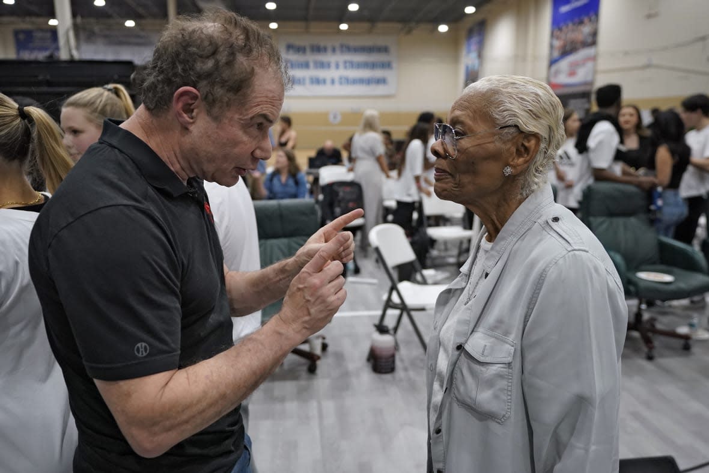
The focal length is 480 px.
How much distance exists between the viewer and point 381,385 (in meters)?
3.20

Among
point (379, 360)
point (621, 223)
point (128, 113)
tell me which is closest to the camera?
point (128, 113)

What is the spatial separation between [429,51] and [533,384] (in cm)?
978

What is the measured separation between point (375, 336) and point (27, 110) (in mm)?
2522

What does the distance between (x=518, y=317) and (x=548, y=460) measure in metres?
0.34

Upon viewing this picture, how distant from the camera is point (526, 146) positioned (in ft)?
4.01

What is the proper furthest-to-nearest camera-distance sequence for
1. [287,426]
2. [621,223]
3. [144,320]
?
[621,223]
[287,426]
[144,320]

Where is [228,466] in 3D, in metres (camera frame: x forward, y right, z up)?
(1.03, -0.27, -0.49)

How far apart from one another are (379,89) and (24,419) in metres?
9.27

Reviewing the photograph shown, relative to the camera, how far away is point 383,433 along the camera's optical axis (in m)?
2.68

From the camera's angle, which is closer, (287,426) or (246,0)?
(287,426)

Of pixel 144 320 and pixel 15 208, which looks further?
pixel 15 208

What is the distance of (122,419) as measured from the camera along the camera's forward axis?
2.45 ft

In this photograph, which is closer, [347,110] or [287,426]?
[287,426]

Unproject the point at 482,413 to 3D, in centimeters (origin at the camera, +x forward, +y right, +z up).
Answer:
(115, 31, -42)

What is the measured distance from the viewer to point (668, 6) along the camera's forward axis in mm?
6332

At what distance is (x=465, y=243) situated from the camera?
7.21 meters

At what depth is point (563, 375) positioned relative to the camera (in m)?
1.03

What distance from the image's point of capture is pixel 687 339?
3.60 meters

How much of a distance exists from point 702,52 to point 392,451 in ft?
20.5

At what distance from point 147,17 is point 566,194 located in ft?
22.9

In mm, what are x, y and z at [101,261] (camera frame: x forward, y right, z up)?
(704, -371, -37)

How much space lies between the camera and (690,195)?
14.7 feet
